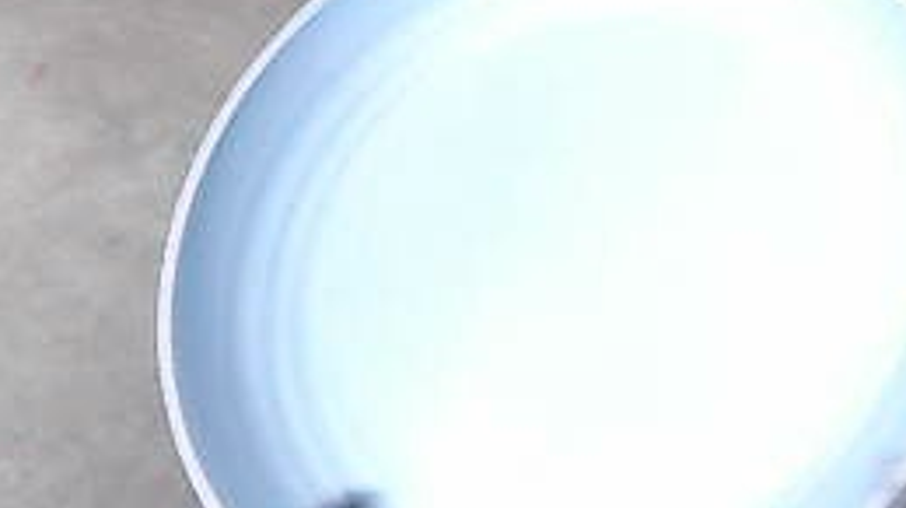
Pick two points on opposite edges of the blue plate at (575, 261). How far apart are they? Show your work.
Physical size ≈ 19.2 cm
Opposite edges: (263, 52), (899, 492)
Size in the image = √((899 − 263)² + (492 − 52)²) = 773 px
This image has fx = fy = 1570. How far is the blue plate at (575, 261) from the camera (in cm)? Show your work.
Distance from the camera = focal length × physical size ÷ size in the image = 1570 × 19.2 ÷ 773 = 39.0 cm
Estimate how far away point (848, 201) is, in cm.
37.3
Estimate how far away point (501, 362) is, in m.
0.38
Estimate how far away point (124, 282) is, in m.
0.42
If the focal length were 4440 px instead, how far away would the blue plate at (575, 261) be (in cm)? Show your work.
Distance from the camera = focal length × physical size ÷ size in the image = 4440 × 19.2 ÷ 773 = 110.3 cm
